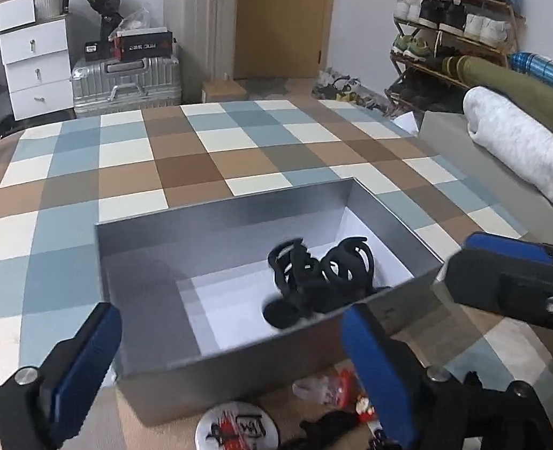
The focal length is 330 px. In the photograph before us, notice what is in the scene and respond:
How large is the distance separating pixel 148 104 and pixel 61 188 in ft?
3.729

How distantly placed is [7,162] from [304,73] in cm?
231.5

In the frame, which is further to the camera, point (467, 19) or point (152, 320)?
point (467, 19)

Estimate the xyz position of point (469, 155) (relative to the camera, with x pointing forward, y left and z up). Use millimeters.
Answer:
(420, -289, 100)

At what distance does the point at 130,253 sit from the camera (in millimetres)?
183

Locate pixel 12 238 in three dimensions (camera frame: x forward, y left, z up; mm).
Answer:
(220, 229, -12)

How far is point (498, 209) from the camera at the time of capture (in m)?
0.374

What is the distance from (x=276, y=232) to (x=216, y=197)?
98 millimetres

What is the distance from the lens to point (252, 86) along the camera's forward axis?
6.620 feet

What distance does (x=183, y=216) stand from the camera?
0.187 meters

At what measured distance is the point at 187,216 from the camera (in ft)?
0.618

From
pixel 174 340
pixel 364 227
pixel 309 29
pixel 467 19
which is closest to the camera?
pixel 174 340

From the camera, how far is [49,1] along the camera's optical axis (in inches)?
37.52

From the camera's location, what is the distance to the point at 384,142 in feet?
1.548

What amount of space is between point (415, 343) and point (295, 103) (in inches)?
18.17

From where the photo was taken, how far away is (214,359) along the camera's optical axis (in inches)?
4.63

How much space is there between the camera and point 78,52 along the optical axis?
4.230 ft

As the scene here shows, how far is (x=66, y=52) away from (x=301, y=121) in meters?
1.333

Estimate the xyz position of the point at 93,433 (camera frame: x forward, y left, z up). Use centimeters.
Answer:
(12.8, 9.1, -11.1)

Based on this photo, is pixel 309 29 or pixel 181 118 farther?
pixel 309 29

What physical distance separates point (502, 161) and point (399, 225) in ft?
0.947

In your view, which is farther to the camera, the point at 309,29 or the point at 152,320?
the point at 309,29

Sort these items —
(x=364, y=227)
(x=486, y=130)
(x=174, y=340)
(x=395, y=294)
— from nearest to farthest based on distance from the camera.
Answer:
1. (x=395, y=294)
2. (x=174, y=340)
3. (x=364, y=227)
4. (x=486, y=130)
